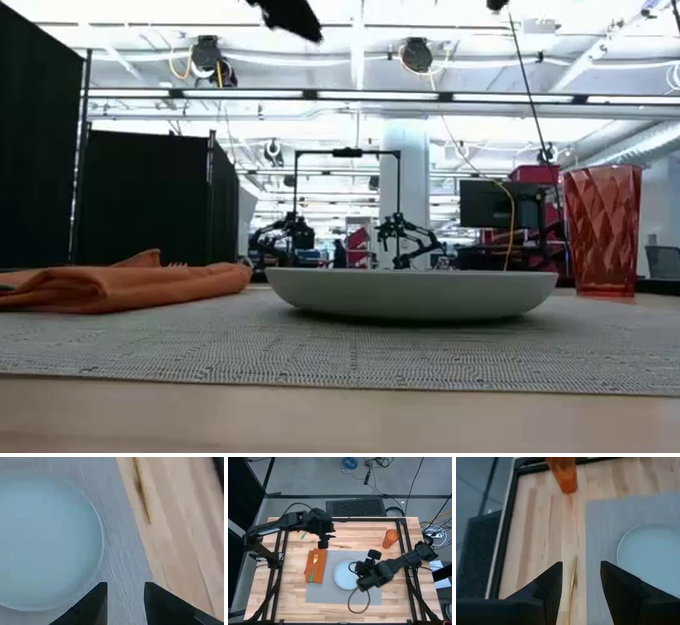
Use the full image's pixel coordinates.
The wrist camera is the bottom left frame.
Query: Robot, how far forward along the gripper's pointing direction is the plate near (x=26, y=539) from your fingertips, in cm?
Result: 19.5 centimeters forward.
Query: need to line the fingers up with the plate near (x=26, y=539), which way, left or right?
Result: My answer: left.
